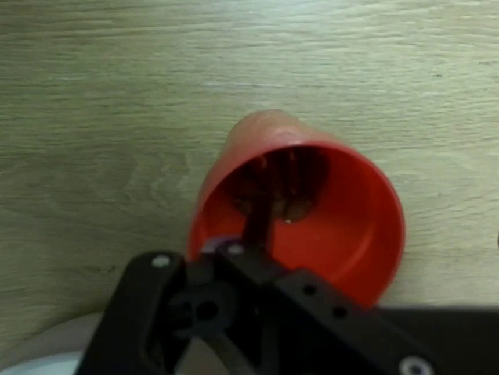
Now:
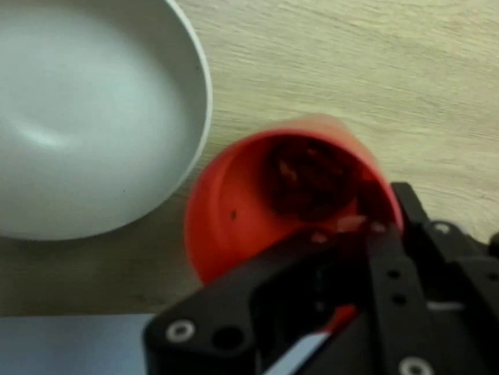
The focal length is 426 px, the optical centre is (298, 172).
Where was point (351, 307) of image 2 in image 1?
on the gripper
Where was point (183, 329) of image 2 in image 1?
on the gripper
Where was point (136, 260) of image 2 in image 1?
out of view
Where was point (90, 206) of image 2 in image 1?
out of view
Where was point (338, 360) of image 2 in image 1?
on the gripper
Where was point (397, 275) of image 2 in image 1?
on the gripper
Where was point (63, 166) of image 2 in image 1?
out of view
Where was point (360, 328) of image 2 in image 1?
on the gripper
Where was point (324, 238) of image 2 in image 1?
on the gripper
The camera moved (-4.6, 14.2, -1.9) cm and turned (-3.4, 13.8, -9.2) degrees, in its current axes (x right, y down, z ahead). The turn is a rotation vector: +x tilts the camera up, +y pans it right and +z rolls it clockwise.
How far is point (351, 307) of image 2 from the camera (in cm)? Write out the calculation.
In image 1: it moves with the camera, so can't triangulate
Estimated depth ≈ 13.0 cm
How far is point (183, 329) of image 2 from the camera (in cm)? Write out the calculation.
In image 1: it moves with the camera, so can't triangulate
Estimated depth ≈ 8.6 cm
